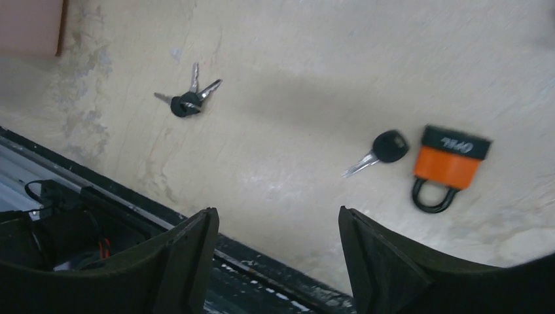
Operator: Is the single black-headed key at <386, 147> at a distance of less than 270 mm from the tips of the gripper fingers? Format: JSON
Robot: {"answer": true}
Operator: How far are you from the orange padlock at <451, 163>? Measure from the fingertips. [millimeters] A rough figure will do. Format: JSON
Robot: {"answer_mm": 149}
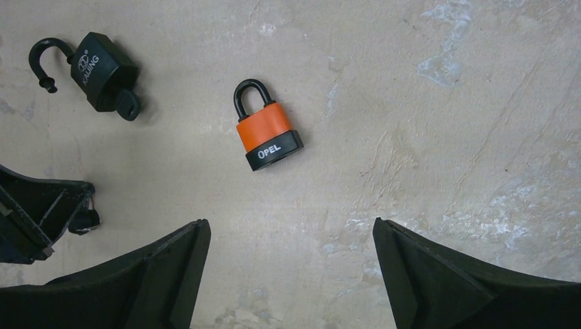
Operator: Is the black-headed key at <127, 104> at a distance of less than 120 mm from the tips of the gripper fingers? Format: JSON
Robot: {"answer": false}
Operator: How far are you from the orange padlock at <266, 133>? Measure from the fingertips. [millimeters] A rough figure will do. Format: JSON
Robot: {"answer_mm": 105}
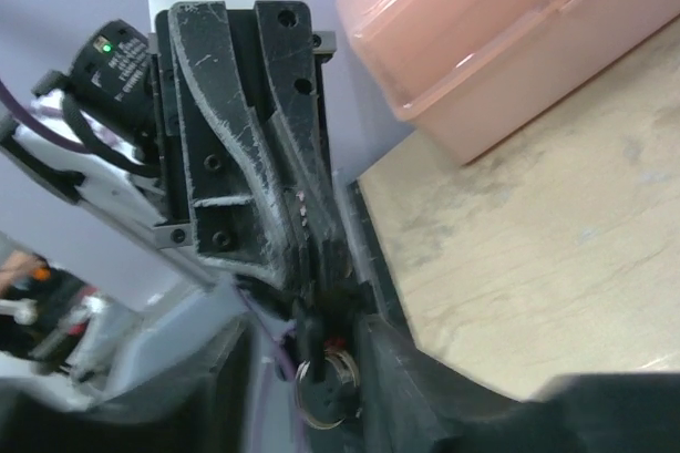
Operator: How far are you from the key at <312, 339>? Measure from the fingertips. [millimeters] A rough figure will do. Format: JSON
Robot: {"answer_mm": 17}
